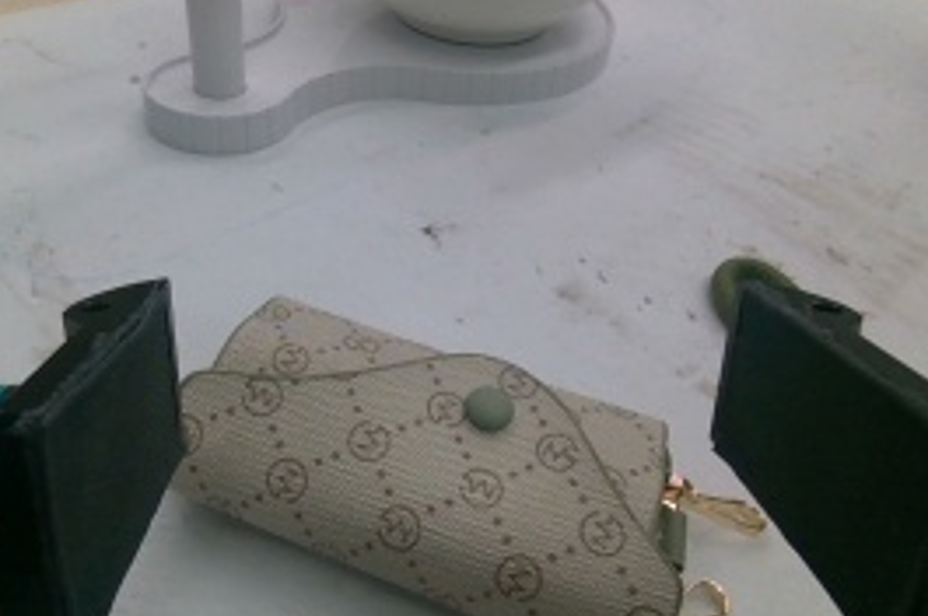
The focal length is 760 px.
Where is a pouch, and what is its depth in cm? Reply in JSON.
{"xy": [435, 484], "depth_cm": 15.1}
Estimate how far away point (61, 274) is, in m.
0.230
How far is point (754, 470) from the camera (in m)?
0.098
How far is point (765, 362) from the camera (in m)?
0.097
